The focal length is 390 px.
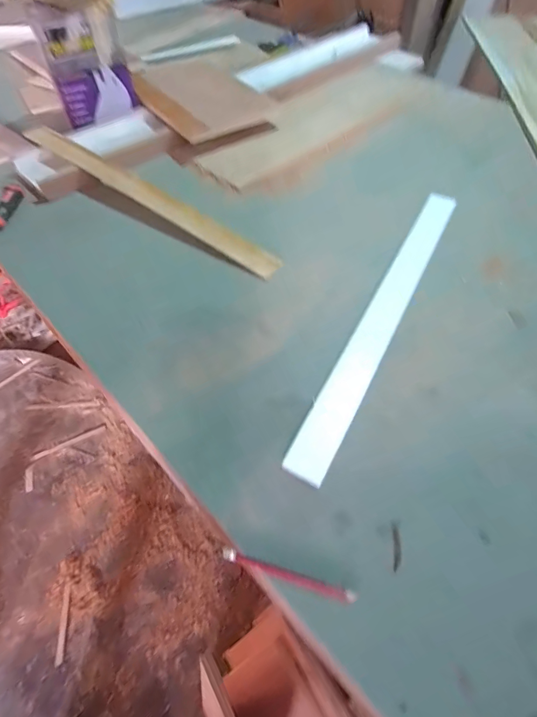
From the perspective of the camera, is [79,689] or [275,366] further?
[79,689]

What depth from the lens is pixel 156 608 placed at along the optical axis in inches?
42.50

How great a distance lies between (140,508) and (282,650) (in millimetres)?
612

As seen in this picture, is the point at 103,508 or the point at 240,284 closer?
the point at 240,284

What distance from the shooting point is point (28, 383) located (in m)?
1.499

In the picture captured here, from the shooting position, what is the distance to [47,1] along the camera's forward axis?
749 mm

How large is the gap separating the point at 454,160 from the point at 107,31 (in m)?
0.807

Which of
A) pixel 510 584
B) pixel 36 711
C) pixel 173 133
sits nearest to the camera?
pixel 510 584

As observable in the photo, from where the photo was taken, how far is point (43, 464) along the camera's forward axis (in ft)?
4.323

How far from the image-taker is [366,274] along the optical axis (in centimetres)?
63.0

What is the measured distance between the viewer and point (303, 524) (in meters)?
0.419

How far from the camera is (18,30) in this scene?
1347 millimetres

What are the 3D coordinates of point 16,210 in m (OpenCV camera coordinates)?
(-0.489, -0.286, 0.754)

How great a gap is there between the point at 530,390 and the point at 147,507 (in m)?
1.098

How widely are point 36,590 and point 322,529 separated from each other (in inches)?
43.43

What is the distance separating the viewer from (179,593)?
1096 mm

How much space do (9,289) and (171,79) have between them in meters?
1.177

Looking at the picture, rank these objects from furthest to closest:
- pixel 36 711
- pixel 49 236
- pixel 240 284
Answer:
pixel 36 711, pixel 49 236, pixel 240 284

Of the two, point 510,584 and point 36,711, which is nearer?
point 510,584

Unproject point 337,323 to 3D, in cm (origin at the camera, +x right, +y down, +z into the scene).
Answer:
(10.4, -5.2, 58.2)

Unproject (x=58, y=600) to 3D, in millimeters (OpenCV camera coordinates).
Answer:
(-590, 678, 1092)

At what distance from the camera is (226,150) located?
890 millimetres

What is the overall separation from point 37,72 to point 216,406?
1.291 metres
